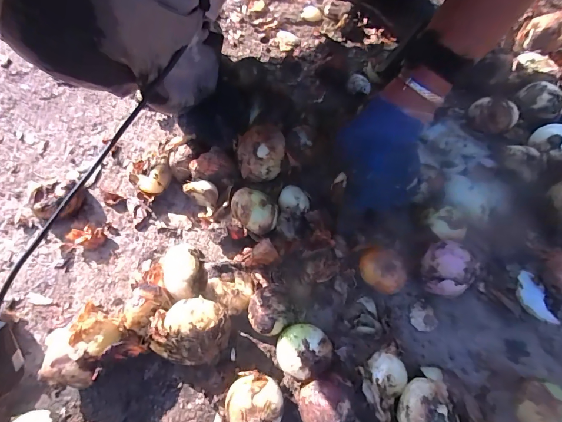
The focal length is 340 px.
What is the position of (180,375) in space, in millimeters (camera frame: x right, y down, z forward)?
(-119, 191, 384)

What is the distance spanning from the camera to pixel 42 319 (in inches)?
15.66

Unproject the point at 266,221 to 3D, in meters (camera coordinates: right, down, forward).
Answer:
(-0.020, 0.013, 0.423)

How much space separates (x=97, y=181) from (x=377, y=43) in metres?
0.550

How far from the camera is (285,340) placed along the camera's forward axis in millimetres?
366

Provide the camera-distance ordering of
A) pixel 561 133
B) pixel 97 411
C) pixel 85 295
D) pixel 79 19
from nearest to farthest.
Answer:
1. pixel 79 19
2. pixel 97 411
3. pixel 85 295
4. pixel 561 133

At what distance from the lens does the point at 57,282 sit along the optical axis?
0.417m

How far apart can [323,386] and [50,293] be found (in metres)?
0.353

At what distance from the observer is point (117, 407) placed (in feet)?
1.196

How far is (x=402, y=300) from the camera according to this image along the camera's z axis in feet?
1.445

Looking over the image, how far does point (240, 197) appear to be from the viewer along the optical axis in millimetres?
428

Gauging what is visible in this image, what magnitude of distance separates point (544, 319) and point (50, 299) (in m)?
0.599

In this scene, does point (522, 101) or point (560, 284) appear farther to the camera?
point (522, 101)

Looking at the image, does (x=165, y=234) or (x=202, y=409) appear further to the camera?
(x=165, y=234)

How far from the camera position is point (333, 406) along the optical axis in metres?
0.334

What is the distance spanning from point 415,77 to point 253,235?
0.255m

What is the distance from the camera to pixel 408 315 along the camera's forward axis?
432mm

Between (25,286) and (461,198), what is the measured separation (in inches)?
23.09

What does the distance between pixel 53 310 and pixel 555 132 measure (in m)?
0.727

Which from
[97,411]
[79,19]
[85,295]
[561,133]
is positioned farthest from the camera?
[561,133]

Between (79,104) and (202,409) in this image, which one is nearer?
(202,409)

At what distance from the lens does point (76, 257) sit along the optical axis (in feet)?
1.419

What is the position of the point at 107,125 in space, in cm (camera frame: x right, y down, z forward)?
(-28.5, -13.9, 52.7)
